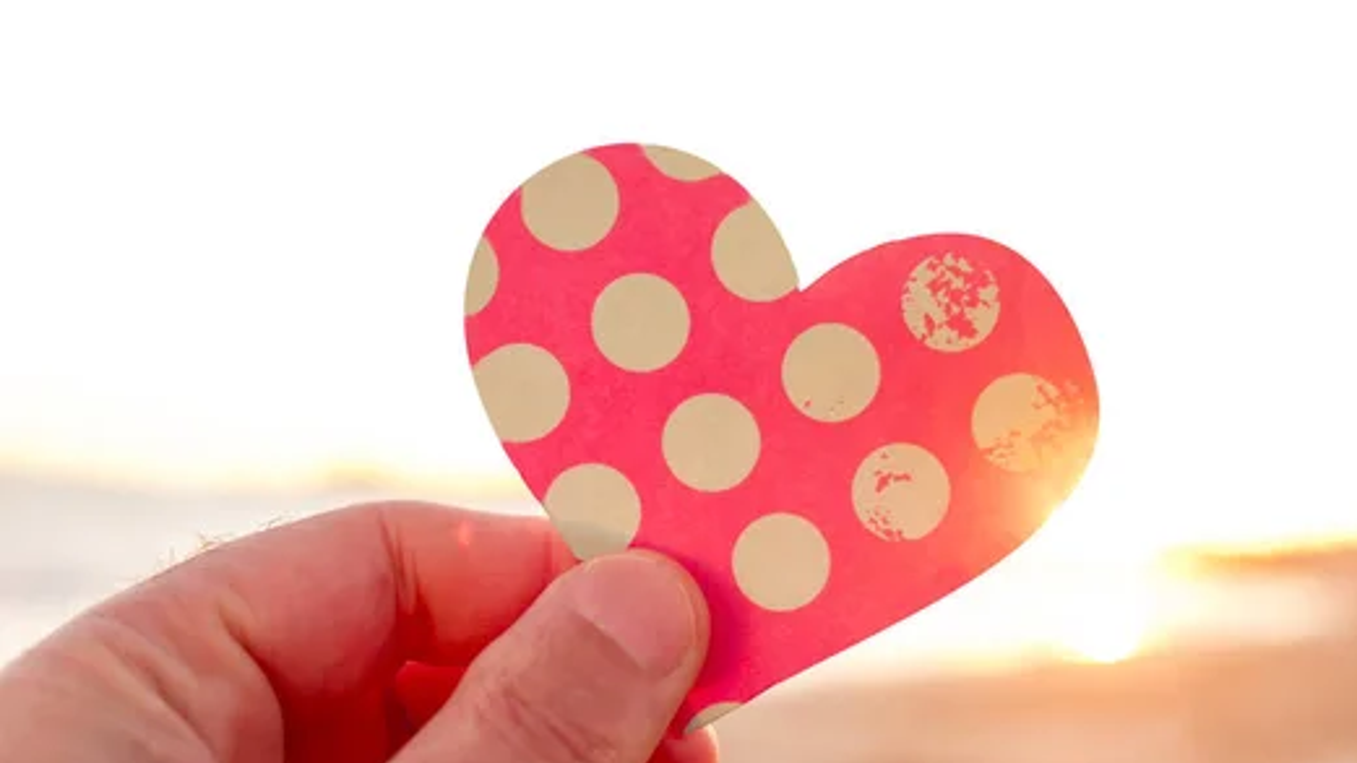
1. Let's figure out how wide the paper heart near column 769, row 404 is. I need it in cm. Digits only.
9.3
